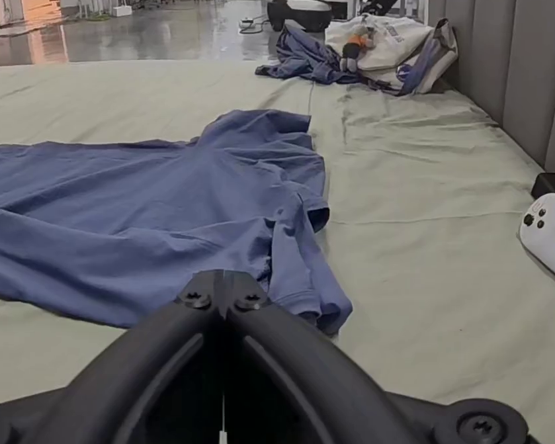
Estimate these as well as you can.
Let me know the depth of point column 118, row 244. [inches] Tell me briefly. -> The distance from the camera to point column 118, row 244 is 12.9 inches.
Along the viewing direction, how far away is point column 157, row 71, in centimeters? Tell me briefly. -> The range from the camera to point column 157, row 71 is 93.0 centimeters.
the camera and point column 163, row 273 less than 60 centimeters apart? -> yes
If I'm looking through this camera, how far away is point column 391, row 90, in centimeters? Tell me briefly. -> In camera coordinates, point column 391, row 90 has a depth of 80.4 centimeters.
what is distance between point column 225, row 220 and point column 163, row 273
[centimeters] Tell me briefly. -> Going straight from point column 225, row 220 to point column 163, row 273 covers 10.6 centimeters.
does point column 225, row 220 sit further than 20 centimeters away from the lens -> yes
